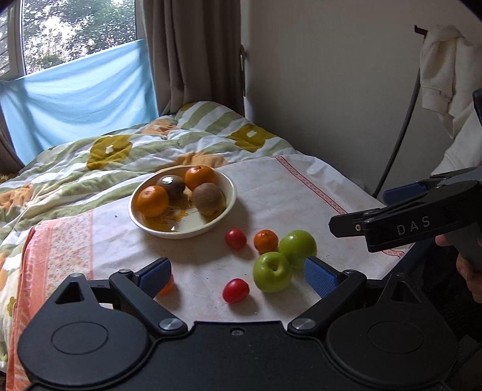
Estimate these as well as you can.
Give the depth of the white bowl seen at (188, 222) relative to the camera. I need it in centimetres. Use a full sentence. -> The camera is separated from the white bowl seen at (188, 222) by 38.6 centimetres.
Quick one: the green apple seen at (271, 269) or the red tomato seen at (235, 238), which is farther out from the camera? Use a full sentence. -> Measured from the camera, the farther of the red tomato seen at (235, 238) and the green apple seen at (271, 269) is the red tomato.
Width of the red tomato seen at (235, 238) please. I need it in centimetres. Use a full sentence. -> The breadth of the red tomato seen at (235, 238) is about 3.2 centimetres.
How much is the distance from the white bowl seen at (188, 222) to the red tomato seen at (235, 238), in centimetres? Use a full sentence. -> Going straight from the white bowl seen at (188, 222) to the red tomato seen at (235, 238) covers 9.8 centimetres.
